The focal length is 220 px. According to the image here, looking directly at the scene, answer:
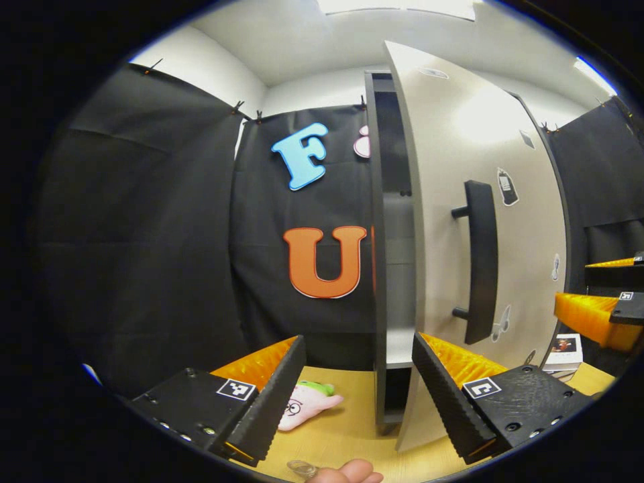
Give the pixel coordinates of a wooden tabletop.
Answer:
[345, 430]

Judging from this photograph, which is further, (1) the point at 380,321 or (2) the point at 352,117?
(2) the point at 352,117

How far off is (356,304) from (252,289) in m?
0.407

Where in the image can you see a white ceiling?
[311,40]

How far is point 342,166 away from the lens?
0.766 meters

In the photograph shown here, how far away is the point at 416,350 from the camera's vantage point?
124mm

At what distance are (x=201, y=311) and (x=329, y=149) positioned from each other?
852mm

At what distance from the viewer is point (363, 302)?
26.91 inches

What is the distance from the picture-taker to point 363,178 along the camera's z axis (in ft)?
2.435

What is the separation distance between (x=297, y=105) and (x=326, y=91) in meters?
0.195

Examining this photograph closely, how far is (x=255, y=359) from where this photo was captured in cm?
10.9

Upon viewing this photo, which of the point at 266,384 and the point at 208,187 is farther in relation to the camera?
the point at 208,187

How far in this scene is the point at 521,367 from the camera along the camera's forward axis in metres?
0.050

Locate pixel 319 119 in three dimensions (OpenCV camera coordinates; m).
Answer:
(-0.039, -0.618, 0.824)

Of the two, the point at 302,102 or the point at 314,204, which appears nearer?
the point at 314,204

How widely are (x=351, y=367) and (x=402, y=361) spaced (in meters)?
0.555

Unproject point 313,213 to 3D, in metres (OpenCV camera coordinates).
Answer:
(-0.032, -0.115, 0.777)

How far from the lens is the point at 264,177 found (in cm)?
83.8

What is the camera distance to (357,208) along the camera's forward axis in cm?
73.5
